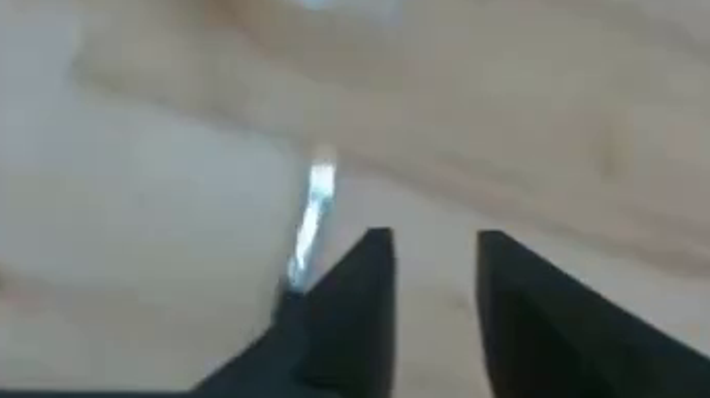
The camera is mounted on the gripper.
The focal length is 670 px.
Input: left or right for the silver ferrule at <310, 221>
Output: The answer is left.
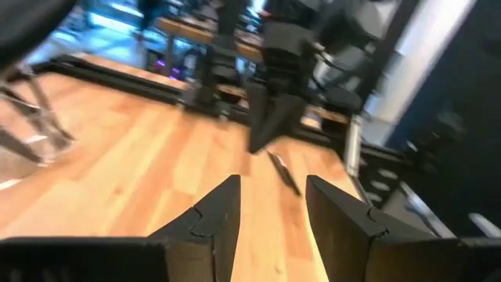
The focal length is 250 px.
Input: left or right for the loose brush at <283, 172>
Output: The answer is right.
